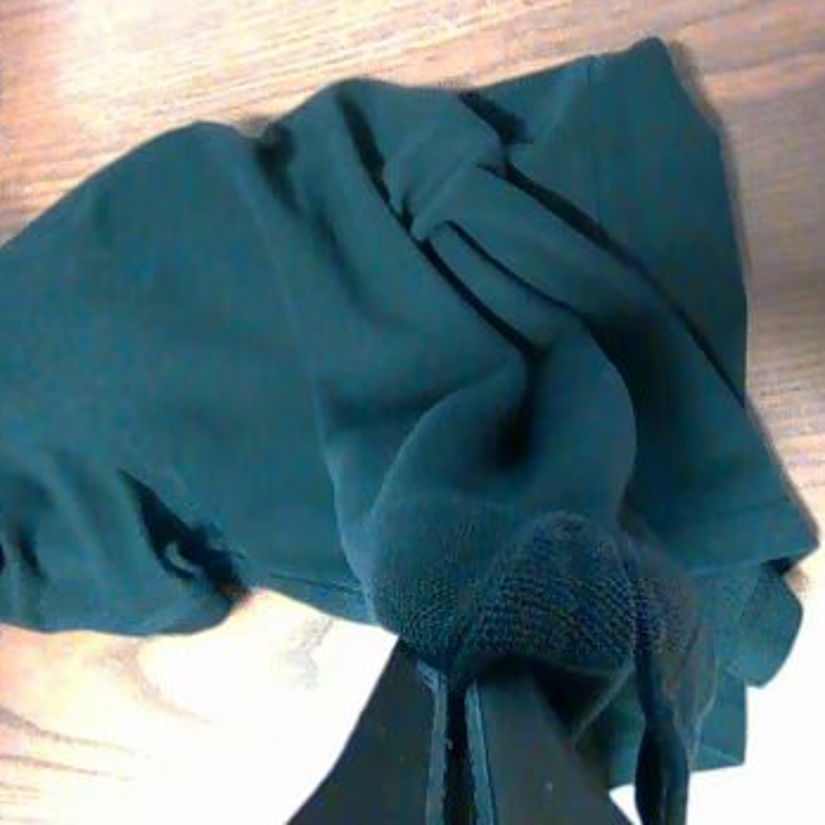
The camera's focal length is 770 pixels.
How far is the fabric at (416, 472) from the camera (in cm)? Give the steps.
Real span ≈ 35.2 cm
Edges: (6, 569), (743, 396)
Span in the image = √((743 − 6)² + (569 − 396)²) = 757 px
Distance = focal length × real span / span in the image = 770 × 35.2 / 757 = 35.8 cm
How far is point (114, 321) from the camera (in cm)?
38.5
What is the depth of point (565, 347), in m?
0.32
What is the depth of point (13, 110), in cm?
49.0
